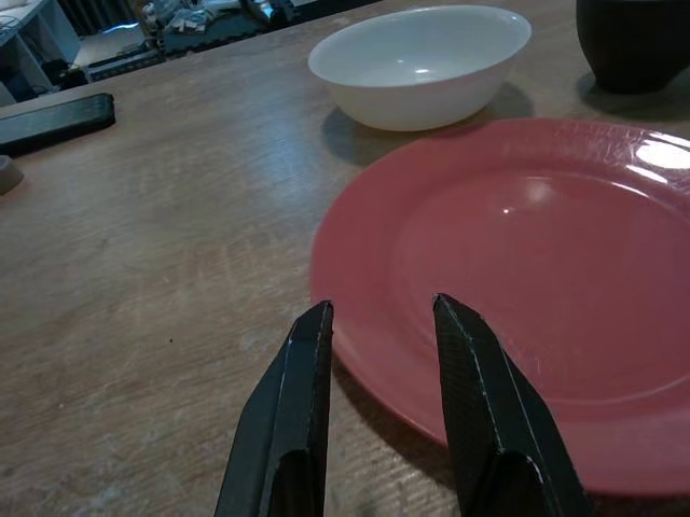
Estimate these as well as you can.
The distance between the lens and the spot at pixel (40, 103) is 56.6 cm.
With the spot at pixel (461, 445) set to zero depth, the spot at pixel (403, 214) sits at 16.6 cm.
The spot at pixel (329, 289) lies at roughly 19.8 cm from the camera.
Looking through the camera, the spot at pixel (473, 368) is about 7.8 cm away.
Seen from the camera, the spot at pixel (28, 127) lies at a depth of 47.1 cm.
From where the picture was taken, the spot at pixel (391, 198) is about 25.1 cm away.
